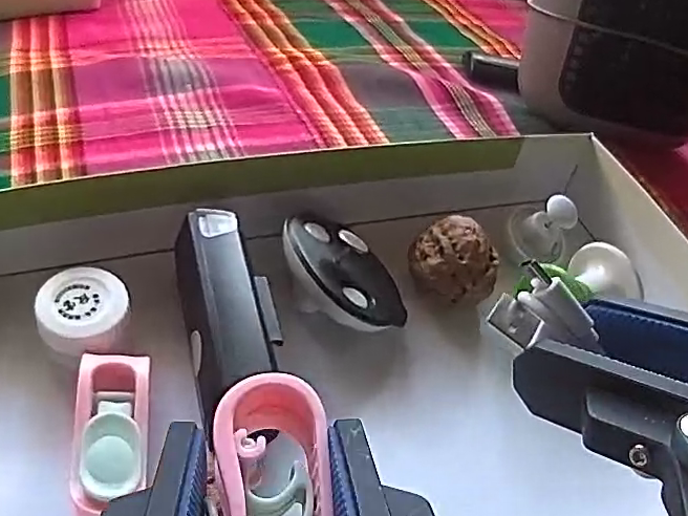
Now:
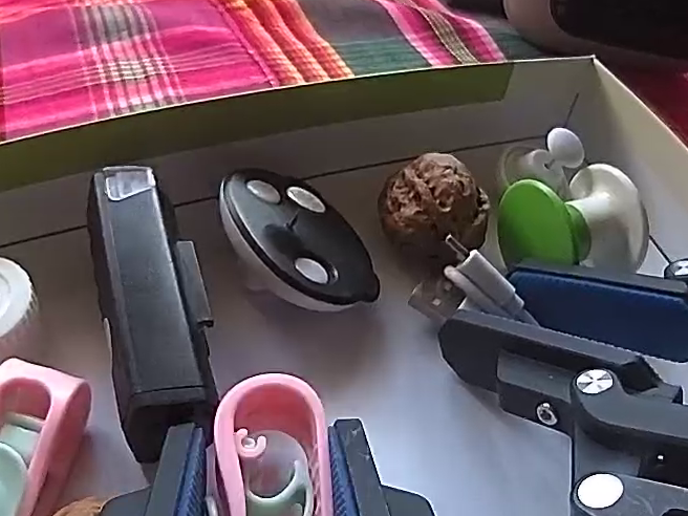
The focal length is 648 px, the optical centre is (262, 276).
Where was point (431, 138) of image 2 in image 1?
[453, 197]
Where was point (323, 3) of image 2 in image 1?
[360, 72]
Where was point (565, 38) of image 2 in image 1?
[570, 114]
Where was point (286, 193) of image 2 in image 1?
[337, 235]
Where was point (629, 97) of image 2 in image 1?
[621, 170]
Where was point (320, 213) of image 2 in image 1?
[363, 253]
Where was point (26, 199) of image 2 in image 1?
[118, 223]
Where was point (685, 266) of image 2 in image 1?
moved
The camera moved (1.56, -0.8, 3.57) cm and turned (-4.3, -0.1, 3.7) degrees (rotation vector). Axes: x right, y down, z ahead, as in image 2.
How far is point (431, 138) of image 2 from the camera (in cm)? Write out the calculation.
Match in image 1: (453, 197)
Lens distortion: too large to triangulate
Depth ~ 19.6 cm
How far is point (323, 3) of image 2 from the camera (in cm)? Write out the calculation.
Match in image 1: (360, 72)
Lens distortion: too large to triangulate
Depth ~ 26.7 cm
